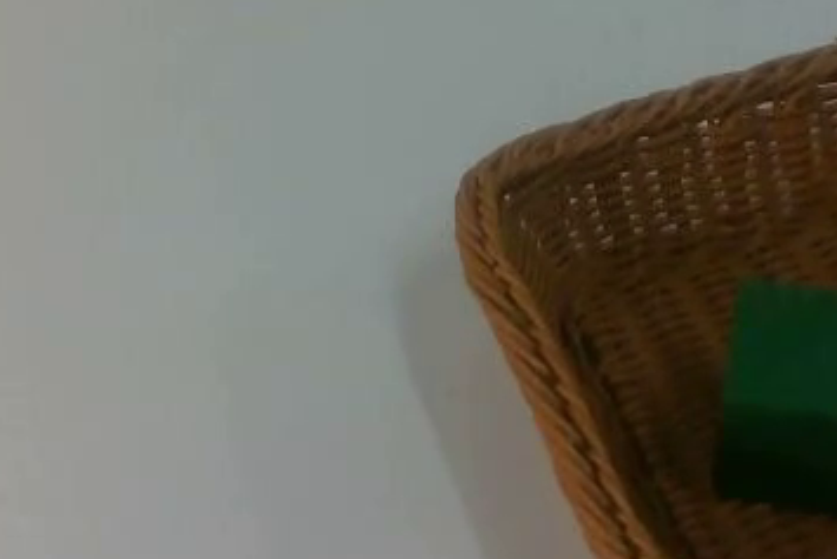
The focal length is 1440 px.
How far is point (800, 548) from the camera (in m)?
0.435
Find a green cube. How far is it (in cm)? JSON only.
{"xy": [809, 387], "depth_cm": 40.9}
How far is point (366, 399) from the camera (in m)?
0.486
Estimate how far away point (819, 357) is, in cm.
41.7
